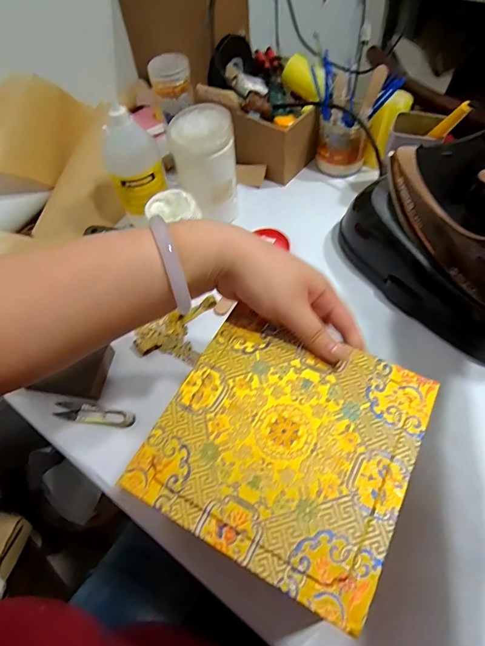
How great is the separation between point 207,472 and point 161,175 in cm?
44.4

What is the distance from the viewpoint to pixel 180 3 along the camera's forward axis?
0.595 meters

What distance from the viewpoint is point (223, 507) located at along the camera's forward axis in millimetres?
269

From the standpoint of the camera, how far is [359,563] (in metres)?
0.247

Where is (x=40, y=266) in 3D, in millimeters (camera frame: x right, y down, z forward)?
(-138, -38, 269)

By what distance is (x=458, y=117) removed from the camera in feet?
1.607

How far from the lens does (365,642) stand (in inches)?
13.31

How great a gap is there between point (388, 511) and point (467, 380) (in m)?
0.260

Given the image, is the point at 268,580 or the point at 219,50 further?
the point at 219,50

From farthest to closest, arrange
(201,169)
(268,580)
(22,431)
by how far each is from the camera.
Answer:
(22,431)
(201,169)
(268,580)

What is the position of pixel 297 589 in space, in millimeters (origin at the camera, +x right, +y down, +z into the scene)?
(34, 165, 243)

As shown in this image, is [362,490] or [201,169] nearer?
[362,490]

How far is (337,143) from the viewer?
616mm

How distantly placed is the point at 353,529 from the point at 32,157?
2.266ft

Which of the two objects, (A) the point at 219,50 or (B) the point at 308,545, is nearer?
(B) the point at 308,545

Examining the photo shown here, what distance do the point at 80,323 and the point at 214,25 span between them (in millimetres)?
539

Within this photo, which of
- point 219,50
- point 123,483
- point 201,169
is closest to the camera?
point 123,483

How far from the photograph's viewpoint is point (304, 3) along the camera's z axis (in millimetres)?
1083

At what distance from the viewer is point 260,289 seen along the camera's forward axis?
0.313 meters

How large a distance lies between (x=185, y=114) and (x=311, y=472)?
0.474 meters

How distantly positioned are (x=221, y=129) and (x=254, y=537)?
470 millimetres

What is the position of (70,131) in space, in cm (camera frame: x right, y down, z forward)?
(-28.8, -32.1, 65.7)

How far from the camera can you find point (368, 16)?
1273 millimetres
